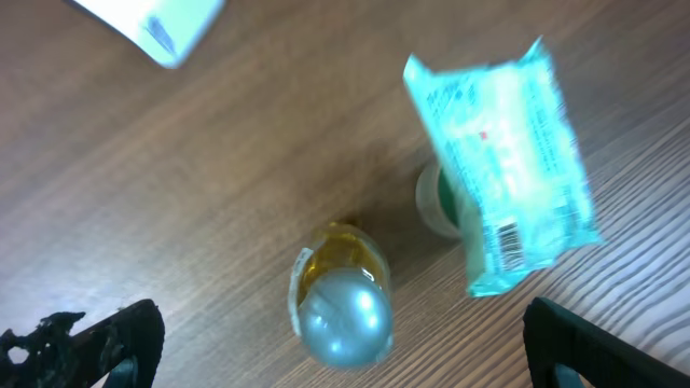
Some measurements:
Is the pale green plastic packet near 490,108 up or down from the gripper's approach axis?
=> Up
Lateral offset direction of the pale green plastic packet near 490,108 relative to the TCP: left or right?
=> Right
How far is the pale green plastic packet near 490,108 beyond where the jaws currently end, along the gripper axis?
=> 0.107m
